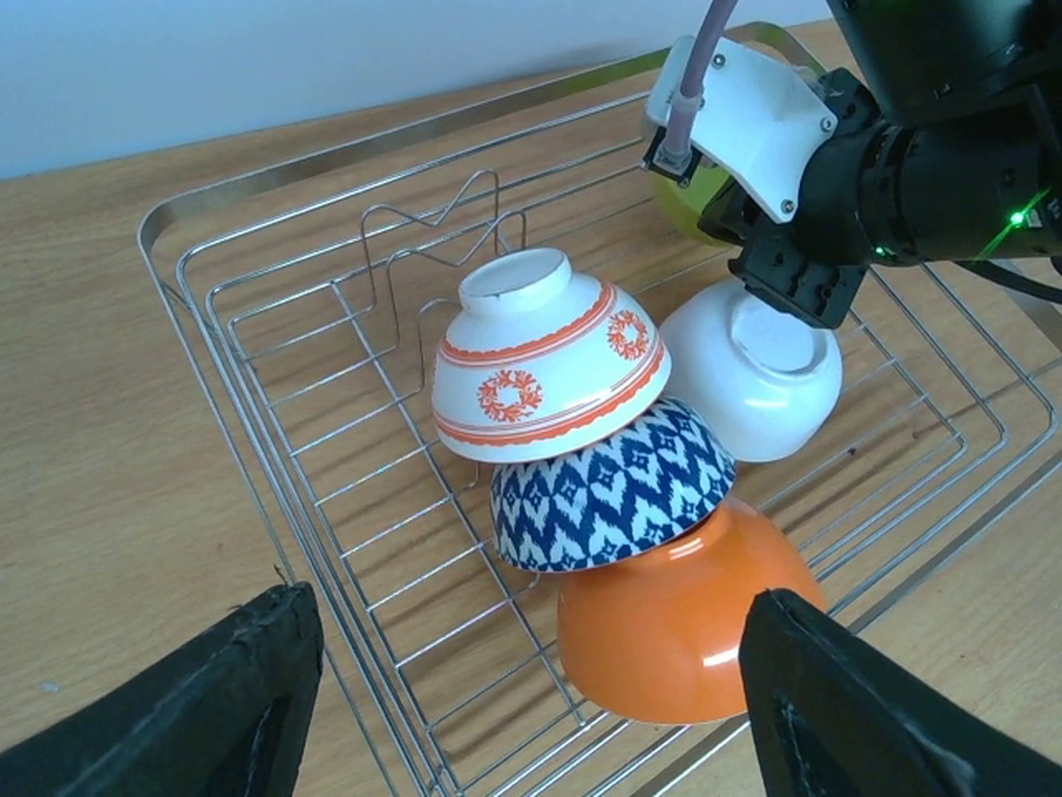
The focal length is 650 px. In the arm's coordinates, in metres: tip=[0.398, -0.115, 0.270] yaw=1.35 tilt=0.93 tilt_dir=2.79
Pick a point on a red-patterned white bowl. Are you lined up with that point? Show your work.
Red-patterned white bowl: at (548, 357)
Spot straight below the gripper: (440, 692)
Gap right in the picture: about 0.028 m
Gap up in the picture: about 0.116 m
Picture right, in the arm's axes = (cos(yaw), sin(yaw)) = (cos(1.35), sin(1.35)) = (0.219, 0.976)
Picture up, in the arm's axes = (-sin(yaw), cos(yaw)) = (-0.976, 0.219)
Move = gap right * picture right + gap up * picture up = 0.028 * (0.219, 0.976) + 0.116 * (-0.976, 0.219) = (-0.107, 0.053) m
Goal = tip + move = (0.398, -0.115) + (-0.107, 0.053) = (0.291, -0.062) m
Length of the move = sqrt((-0.107)^2 + 0.053^2) = 0.119 m
Lined up (within 0.02 m)? 0.119 >= 0.02, so no
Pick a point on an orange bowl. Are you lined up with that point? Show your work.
Orange bowl: at (681, 623)
Spot straight below the gripper: (440, 692)
Gap right in the picture: about 0.082 m
Gap up in the picture: about 0.020 m
Picture right, in the arm's axes = (cos(yaw), sin(yaw)) = (cos(1.35), sin(1.35)) = (0.219, 0.976)
Picture up, in the arm's axes = (-sin(yaw), cos(yaw)) = (-0.976, 0.219)
Move = gap right * picture right + gap up * picture up = 0.082 * (0.219, 0.976) + 0.020 * (-0.976, 0.219) = (-0.002, 0.084) m
Goal = tip + move = (0.398, -0.115) + (-0.002, 0.084) = (0.396, -0.031) m
Length of the move = sqrt((-0.002)^2 + 0.084^2) = 0.084 m
Lined up (within 0.02 m)? 0.084 >= 0.02, so no
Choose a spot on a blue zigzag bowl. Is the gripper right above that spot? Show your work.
Blue zigzag bowl: at (614, 490)
Spot straight below the gripper: (440, 692)
Gap right in the picture: about 0.056 m
Gap up in the picture: about 0.068 m
Picture right, in the arm's axes = (cos(yaw), sin(yaw)) = (cos(1.35), sin(1.35)) = (0.219, 0.976)
Picture up, in the arm's axes = (-sin(yaw), cos(yaw)) = (-0.976, 0.219)
Move = gap right * picture right + gap up * picture up = 0.056 * (0.219, 0.976) + 0.068 * (-0.976, 0.219) = (-0.054, 0.070) m
Goal = tip + move = (0.398, -0.115) + (-0.054, 0.070) = (0.344, -0.045) m
Length of the move = sqrt((-0.054)^2 + 0.070^2) = 0.088 m
Lined up (within 0.02 m)? 0.088 >= 0.02, so no
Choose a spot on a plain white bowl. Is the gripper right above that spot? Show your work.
Plain white bowl: at (755, 374)
Spot straight below the gripper: (440, 692)
Gap right in the picture: about 0.150 m
Gap up in the picture: about 0.152 m
Picture right, in the arm's axes = (cos(yaw), sin(yaw)) = (cos(1.35), sin(1.35)) = (0.219, 0.976)
Picture up, in the arm's axes = (-sin(yaw), cos(yaw)) = (-0.976, 0.219)
Move = gap right * picture right + gap up * picture up = 0.150 * (0.219, 0.976) + 0.152 * (-0.976, 0.219) = (-0.116, 0.180) m
Goal = tip + move = (0.398, -0.115) + (-0.116, 0.180) = (0.282, 0.065) m
Length of the move = sqrt((-0.116)^2 + 0.180^2) = 0.214 m
Lined up (within 0.02 m)? 0.214 >= 0.02, so no
